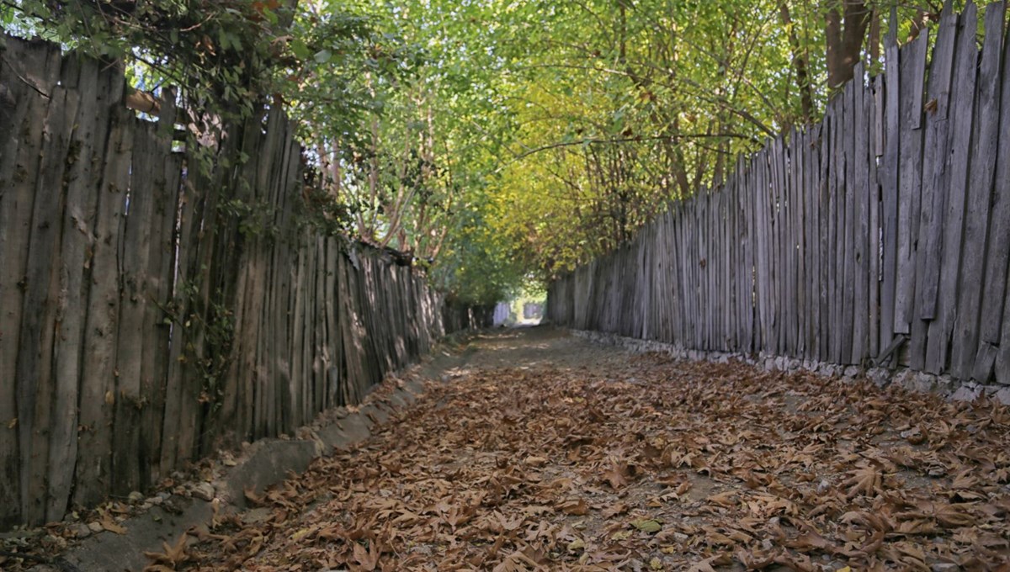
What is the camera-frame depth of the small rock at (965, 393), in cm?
370.9
